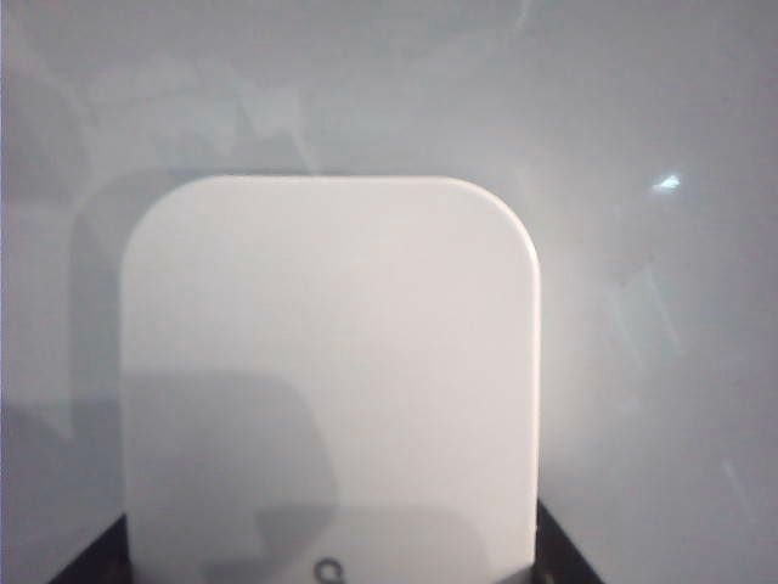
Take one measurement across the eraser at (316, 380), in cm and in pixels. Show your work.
Actual size: about 6.5 cm
Endpoints: (122, 380), (539, 380)
Size in the image = 539 - 122 = 417 px
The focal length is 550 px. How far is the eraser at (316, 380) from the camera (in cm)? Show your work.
Distance from the camera = focal length * actual size / size in the image = 550 * 6.5 / 417 = 8.6 cm
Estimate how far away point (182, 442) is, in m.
0.086
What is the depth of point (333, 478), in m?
0.087
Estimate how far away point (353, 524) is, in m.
0.087
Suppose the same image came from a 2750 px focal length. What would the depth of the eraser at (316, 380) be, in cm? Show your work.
Distance from the camera = focal length * actual size / size in the image = 2750 * 6.5 / 417 = 42.9 cm
